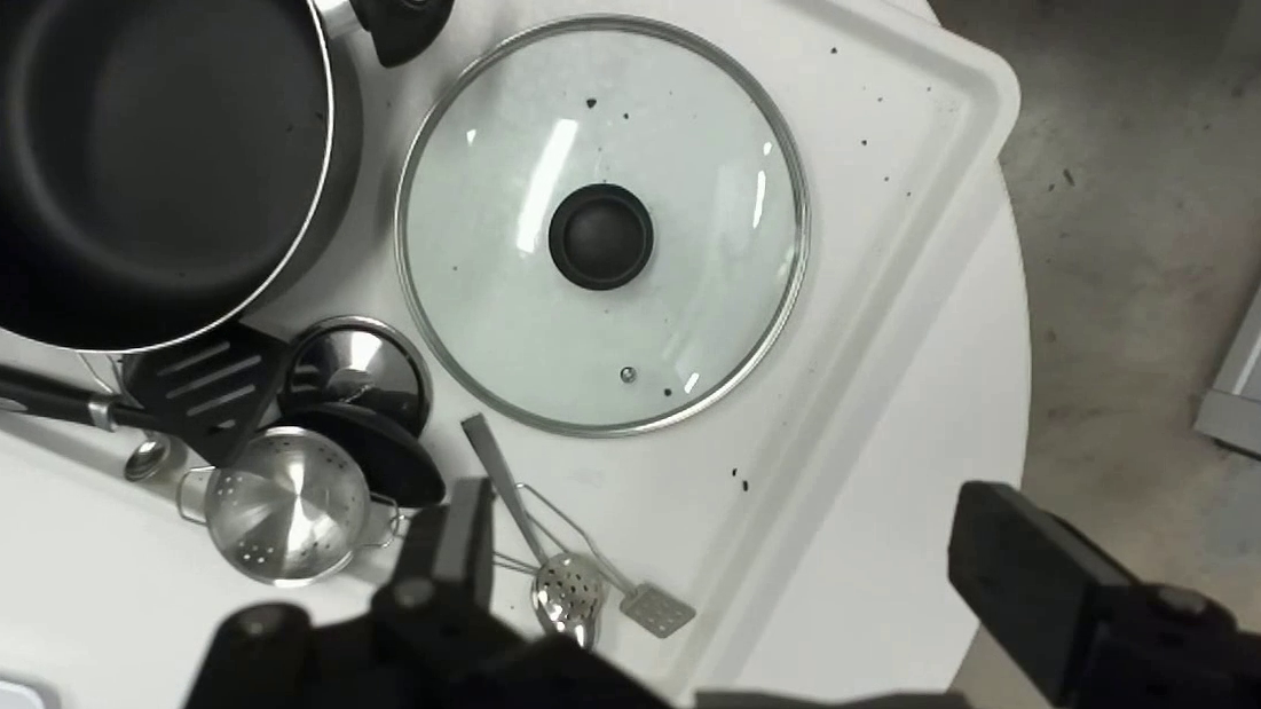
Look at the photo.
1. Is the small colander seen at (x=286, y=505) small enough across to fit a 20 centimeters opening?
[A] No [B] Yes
B
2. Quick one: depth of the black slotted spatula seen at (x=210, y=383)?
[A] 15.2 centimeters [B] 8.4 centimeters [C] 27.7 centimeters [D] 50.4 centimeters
D
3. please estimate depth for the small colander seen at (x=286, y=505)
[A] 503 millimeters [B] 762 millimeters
A
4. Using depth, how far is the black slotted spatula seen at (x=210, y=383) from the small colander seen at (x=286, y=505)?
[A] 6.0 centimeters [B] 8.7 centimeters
B
